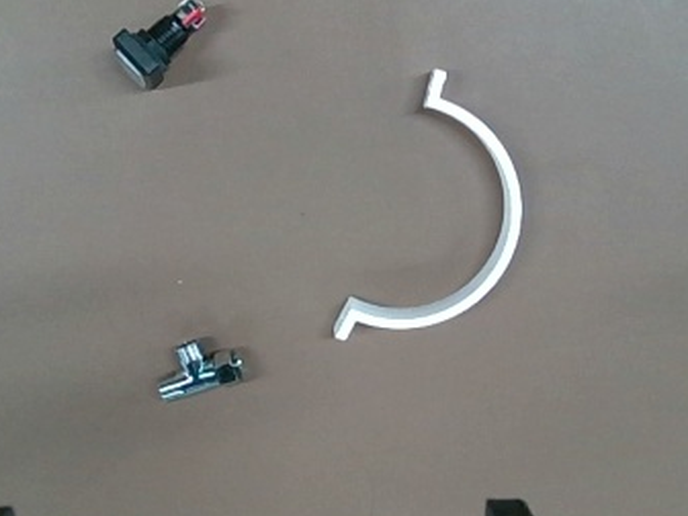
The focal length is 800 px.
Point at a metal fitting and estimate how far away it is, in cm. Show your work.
Location: (201, 371)
Opposite edges: (191, 341), (204, 390)
Size in pixels = √((204 − 191)² + (390 − 341)²) = 51 px
Real size ≈ 3.6 cm
Distance from the camera = focal length × real size / size in pixels = 800 × 3.6 / 51 = 56.5 cm
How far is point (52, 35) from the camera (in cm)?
54.2
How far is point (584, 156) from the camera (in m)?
0.541
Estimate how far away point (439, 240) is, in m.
0.552
